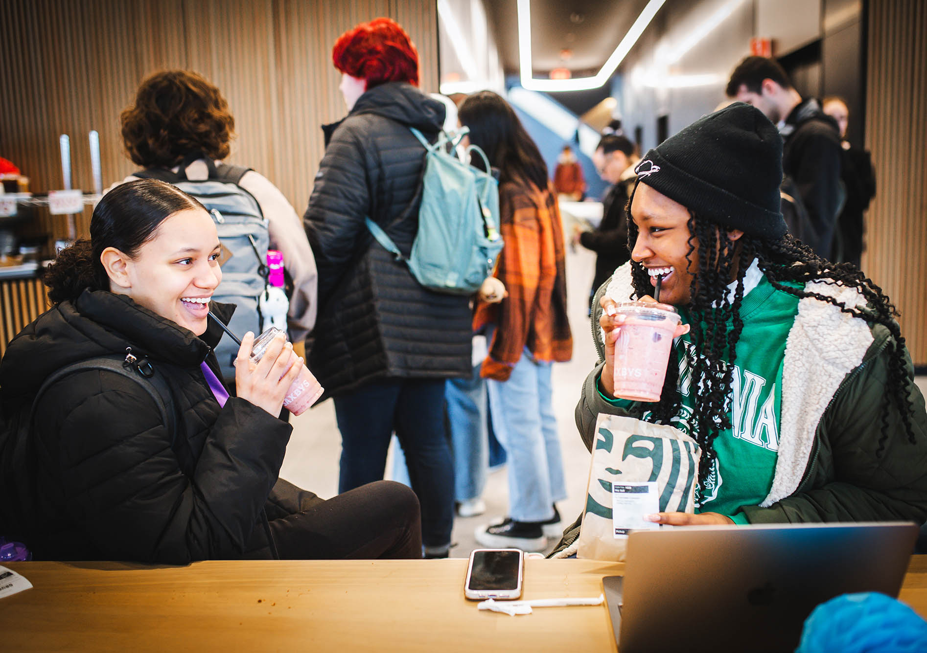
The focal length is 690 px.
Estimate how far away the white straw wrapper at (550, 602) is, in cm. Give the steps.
Endpoints: (477, 608), (601, 603)
Actual size ≈ 17.3 cm
Size in the image = √((601 - 477)² + (608 - 603)²) = 124 px
Depth = focal length × actual size / size in the image = 690 × 17.3 / 124 = 96.3 cm
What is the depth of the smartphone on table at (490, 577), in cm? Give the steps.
Endpoints: (466, 575), (523, 575)
Actual size ≈ 8.5 cm
Size in the image = 523 - 466 = 57 px
Depth = focal length × actual size / size in the image = 690 × 8.5 / 57 = 102.9 cm
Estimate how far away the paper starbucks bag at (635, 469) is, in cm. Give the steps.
Endpoints: (642, 420), (621, 561)
Actual size ≈ 23.6 cm
Size in the image = √((642 - 621)² + (561 - 420)²) = 143 px
Depth = focal length × actual size / size in the image = 690 × 23.6 / 143 = 113.9 cm
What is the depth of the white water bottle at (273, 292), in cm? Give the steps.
Endpoints: (271, 250), (267, 330)
Actual size ≈ 23.4 cm
Size in the image = √((271 - 267)² + (330 - 250)²) = 80 px
Depth = focal length × actual size / size in the image = 690 × 23.4 / 80 = 201.8 cm
